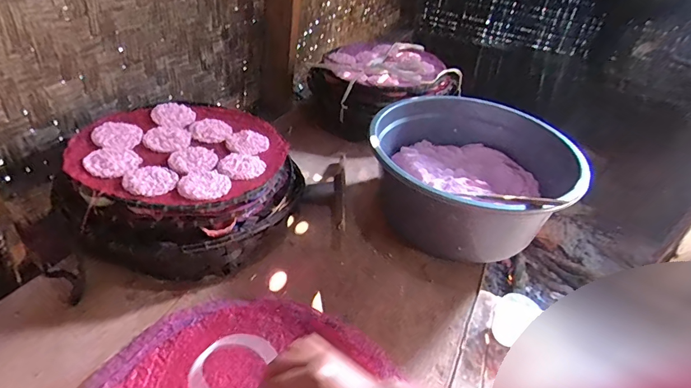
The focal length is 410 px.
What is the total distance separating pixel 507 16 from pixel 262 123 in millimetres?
1746

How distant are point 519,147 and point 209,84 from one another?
2.678 ft

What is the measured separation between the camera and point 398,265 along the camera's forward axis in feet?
2.500

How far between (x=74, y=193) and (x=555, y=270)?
2.139 metres

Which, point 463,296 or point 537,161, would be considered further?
point 537,161

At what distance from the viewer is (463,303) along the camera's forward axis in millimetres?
698

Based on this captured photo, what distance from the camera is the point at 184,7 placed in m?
0.939

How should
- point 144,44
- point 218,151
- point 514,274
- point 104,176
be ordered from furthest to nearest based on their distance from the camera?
point 514,274 > point 144,44 > point 218,151 > point 104,176

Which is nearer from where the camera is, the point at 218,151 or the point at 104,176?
the point at 104,176

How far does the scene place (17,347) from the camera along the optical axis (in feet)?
1.845

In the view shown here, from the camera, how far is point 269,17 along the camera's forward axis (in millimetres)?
1202

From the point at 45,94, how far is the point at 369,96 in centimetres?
69.1

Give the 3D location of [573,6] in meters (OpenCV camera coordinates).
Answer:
(1.052, -0.866, 1.878)

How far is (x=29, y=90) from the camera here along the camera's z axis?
0.713 m

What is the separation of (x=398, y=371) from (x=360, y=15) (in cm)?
160.1

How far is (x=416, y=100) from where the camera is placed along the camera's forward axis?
0.963 meters

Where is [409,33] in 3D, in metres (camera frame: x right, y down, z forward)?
(0.376, -0.944, 2.381)

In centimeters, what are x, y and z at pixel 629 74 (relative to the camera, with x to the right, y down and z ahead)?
(149.3, -62.9, 213.8)

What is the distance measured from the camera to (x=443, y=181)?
87.0 cm

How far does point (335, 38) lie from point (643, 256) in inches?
83.68

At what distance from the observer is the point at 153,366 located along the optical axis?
53.7 centimetres

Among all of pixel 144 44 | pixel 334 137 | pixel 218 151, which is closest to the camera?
pixel 218 151

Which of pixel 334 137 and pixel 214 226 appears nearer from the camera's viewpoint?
pixel 214 226
